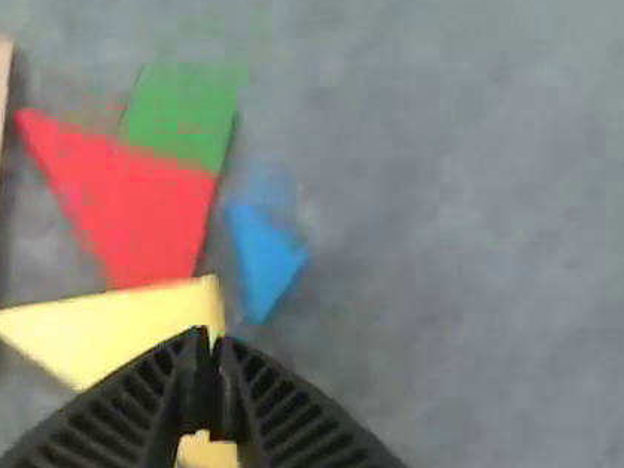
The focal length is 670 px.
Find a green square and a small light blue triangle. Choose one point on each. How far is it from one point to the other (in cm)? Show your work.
Green square: at (182, 112), depth: about 24.3 cm
Small light blue triangle: at (262, 252), depth: about 23.0 cm
Offset across the image: about 5.7 cm
Depth offset = 24.3 - 23.0 = 1.3 cm
Straight-line distance = sqrt(offset across the image^2 + depth offset^2) = sqrt(5.7^2 + 1.3^2) = 5.8 cm
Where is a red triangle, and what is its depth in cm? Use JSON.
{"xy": [131, 201], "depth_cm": 22.2}
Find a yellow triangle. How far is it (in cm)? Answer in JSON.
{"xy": [107, 327], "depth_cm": 20.5}
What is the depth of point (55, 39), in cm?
23.5
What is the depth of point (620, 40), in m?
0.329
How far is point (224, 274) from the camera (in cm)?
23.2
